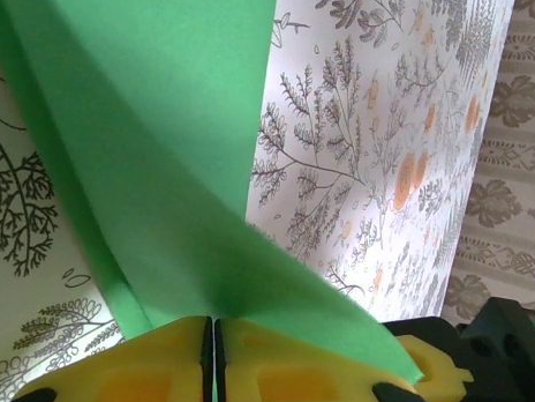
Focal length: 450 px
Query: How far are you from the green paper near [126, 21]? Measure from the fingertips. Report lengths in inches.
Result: 2.6 inches
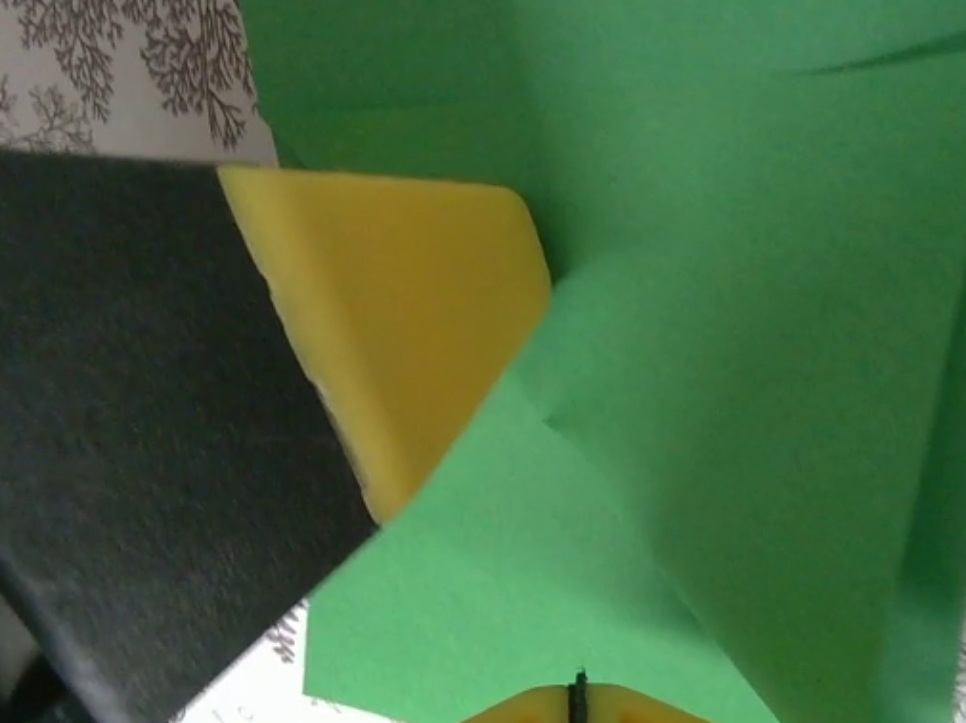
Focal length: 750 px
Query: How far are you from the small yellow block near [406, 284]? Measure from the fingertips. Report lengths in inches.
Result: 2.2 inches
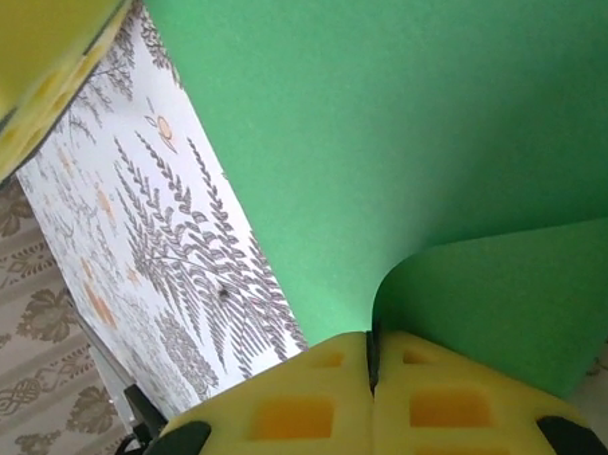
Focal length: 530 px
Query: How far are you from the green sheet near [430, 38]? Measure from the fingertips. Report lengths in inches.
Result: 2.3 inches
